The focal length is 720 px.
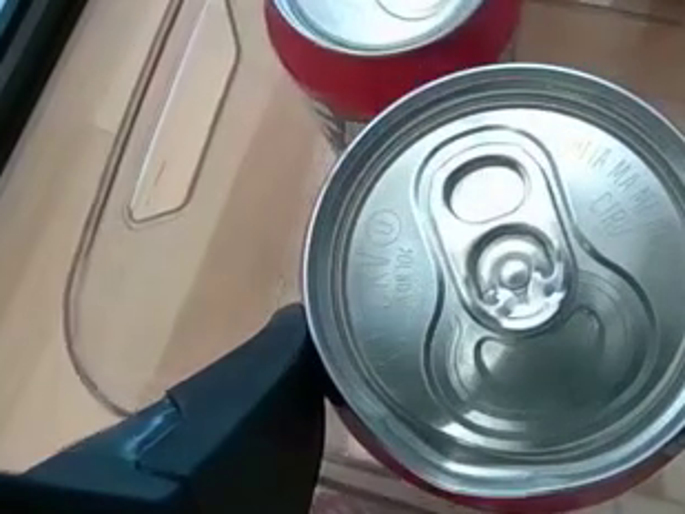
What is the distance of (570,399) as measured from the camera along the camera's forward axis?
8.2 centimetres

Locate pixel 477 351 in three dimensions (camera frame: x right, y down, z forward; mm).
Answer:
(16, 11, 85)

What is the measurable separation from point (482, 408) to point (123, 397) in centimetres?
22.3

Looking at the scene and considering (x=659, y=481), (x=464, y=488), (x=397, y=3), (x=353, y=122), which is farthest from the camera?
(x=659, y=481)

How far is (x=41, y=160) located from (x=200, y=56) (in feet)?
0.260

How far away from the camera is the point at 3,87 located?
30.8 cm

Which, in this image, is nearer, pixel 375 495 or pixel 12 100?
pixel 375 495

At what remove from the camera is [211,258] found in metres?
0.288

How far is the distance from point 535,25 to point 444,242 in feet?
0.753

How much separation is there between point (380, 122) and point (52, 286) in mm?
239

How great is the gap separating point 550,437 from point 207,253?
0.221 m

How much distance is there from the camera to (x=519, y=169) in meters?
0.086

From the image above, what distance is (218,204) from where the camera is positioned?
29.3 centimetres

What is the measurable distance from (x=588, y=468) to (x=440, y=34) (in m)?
0.104

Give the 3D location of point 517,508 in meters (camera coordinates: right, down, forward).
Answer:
(0.021, 0.029, 0.083)

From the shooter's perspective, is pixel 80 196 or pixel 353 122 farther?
pixel 80 196

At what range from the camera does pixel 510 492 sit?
80 millimetres

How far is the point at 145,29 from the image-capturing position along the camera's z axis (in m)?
0.320

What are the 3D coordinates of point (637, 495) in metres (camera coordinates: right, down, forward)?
(0.099, 0.080, 0.235)

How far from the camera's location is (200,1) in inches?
12.53

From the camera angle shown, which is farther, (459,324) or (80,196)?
(80,196)

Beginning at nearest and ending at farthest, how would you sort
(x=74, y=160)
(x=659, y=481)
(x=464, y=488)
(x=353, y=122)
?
(x=464, y=488), (x=353, y=122), (x=659, y=481), (x=74, y=160)

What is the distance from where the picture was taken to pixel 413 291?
0.289 ft
